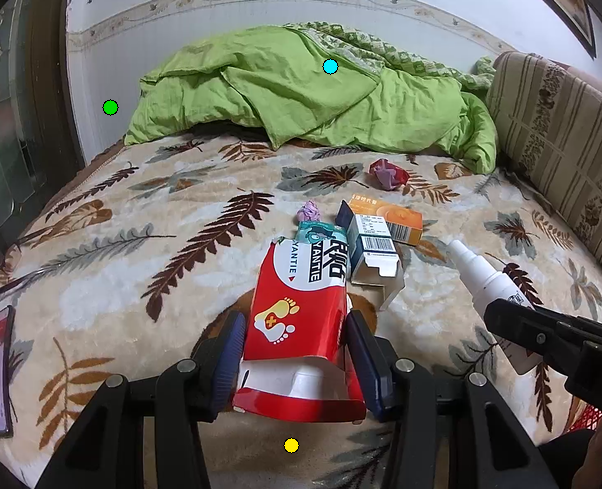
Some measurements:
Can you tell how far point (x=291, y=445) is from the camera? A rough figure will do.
119 mm

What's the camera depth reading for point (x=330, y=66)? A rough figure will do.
533 mm

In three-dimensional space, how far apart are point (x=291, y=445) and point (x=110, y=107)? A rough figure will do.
1180 mm

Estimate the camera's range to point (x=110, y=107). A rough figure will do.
702 mm

